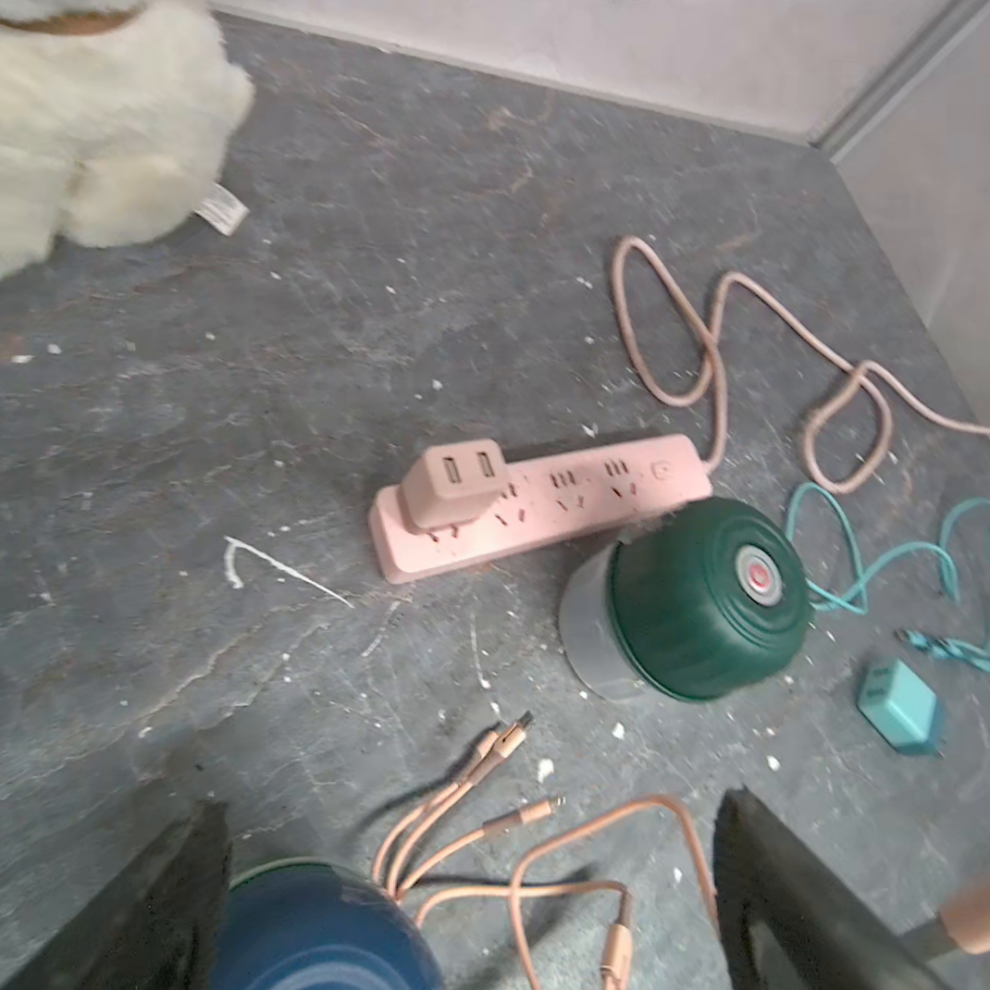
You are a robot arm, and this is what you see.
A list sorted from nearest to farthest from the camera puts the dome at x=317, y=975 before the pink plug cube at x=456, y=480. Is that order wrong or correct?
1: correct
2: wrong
1: correct
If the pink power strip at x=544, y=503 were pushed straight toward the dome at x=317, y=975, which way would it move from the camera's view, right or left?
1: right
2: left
2: left
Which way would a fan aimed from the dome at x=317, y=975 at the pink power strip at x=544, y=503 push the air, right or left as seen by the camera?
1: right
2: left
1: right
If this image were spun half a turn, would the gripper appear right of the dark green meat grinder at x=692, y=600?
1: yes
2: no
1: yes
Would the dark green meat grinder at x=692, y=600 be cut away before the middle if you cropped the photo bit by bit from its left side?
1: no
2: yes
1: no
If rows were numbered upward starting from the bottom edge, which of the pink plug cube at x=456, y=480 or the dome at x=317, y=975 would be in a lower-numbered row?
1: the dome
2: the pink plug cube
1: the dome
